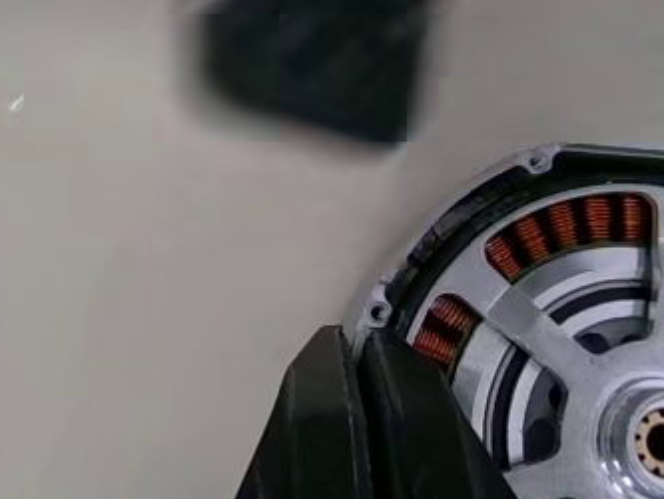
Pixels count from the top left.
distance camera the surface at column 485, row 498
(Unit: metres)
approx. 0.070 m
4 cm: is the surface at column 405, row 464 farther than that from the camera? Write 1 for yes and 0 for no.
1
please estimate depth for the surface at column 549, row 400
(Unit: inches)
approx. 4.2 in
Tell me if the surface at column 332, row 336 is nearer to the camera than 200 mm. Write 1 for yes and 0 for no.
1
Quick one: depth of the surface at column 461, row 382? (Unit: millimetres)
approx. 107 mm
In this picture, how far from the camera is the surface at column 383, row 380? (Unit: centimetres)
approx. 8.3 cm
